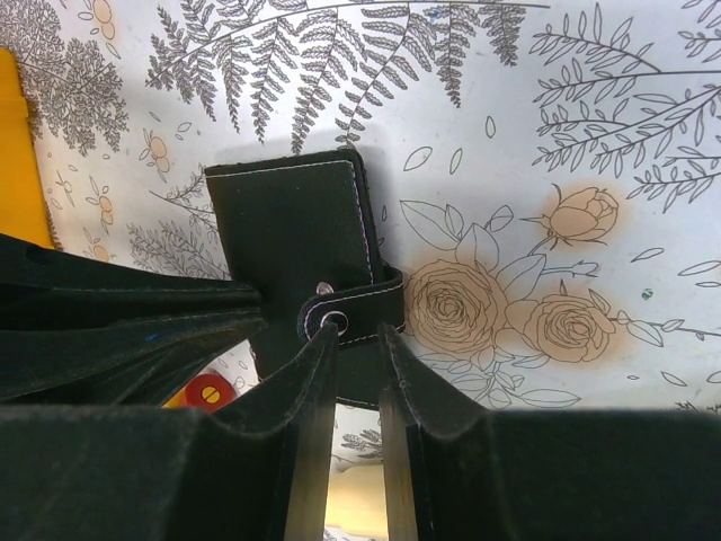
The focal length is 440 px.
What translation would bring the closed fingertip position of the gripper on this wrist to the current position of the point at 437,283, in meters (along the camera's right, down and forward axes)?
(0.030, -0.017, 0.018)

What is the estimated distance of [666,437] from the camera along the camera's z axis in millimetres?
32

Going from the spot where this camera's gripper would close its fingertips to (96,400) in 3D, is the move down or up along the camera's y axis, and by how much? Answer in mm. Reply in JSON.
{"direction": "down", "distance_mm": 25}

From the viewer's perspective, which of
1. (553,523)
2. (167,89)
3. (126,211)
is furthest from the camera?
(126,211)

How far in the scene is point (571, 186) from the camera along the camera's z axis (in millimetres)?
133

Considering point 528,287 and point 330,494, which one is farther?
point 330,494

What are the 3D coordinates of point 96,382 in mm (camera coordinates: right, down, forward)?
(-92, 37, 152)

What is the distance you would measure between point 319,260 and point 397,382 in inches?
3.17

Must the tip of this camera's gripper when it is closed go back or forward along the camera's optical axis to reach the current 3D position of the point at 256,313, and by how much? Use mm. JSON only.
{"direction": "forward", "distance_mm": 34}

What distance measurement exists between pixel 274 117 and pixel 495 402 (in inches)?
5.59

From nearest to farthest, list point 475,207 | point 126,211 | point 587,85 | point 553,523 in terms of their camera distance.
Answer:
point 553,523, point 587,85, point 475,207, point 126,211

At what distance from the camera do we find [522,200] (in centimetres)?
14.1

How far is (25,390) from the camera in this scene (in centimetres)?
11.8

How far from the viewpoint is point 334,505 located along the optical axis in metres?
0.207

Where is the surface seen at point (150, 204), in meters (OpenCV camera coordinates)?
(-0.108, -0.036, 0.225)

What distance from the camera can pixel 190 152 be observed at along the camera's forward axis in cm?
19.8

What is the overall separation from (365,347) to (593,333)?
8.0cm

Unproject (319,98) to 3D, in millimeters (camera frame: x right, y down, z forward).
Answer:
(-15, -64, 160)

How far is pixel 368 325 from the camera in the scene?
162 millimetres

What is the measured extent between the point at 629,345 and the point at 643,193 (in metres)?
0.050

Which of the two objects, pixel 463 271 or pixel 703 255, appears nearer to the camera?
pixel 703 255

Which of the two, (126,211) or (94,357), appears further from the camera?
(126,211)

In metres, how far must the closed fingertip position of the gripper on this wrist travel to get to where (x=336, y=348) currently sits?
0.009

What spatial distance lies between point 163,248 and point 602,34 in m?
0.211

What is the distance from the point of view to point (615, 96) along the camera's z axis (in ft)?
0.392

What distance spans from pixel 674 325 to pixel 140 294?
0.177 m

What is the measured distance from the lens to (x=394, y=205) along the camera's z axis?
16.3cm
